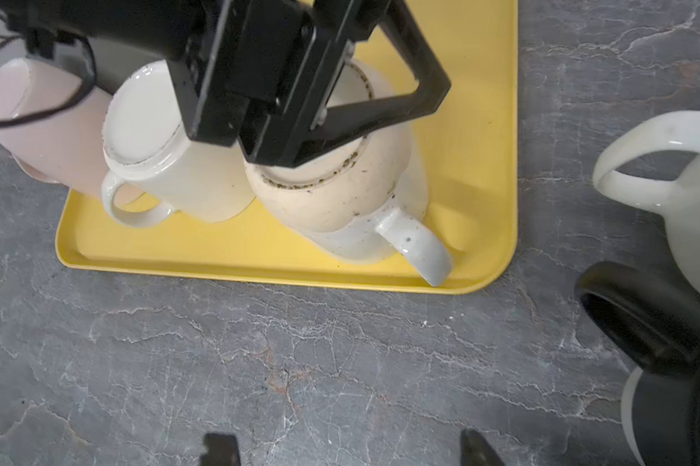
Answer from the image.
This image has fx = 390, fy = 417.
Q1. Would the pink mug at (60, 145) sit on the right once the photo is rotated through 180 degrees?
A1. Yes

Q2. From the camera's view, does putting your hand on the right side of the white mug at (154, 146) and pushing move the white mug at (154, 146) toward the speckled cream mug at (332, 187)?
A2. No

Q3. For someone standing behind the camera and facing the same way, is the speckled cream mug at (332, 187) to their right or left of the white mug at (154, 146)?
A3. Right

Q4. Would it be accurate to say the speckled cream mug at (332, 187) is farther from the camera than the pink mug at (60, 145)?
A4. No

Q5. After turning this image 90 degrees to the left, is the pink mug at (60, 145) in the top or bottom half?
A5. Bottom

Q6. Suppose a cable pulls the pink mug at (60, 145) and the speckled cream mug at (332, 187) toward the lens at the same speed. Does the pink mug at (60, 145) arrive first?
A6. No

